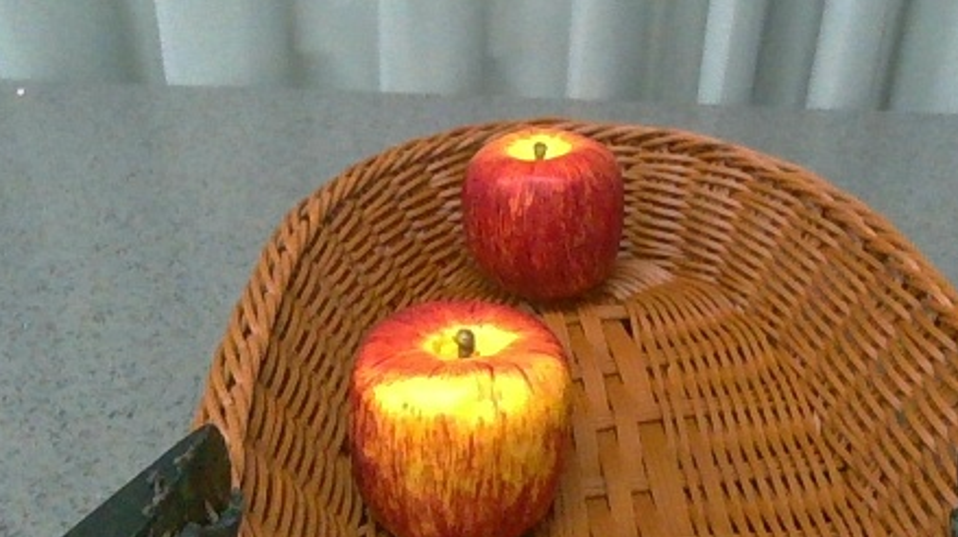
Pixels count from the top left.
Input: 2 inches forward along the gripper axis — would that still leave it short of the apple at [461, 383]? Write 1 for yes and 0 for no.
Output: 1
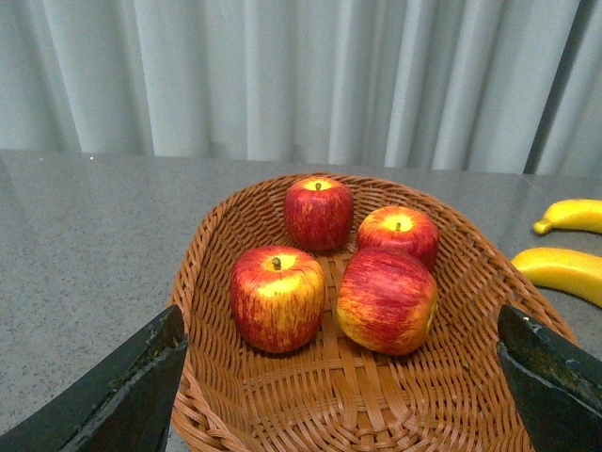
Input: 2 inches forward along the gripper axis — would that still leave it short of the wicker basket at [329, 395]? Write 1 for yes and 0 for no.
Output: 1
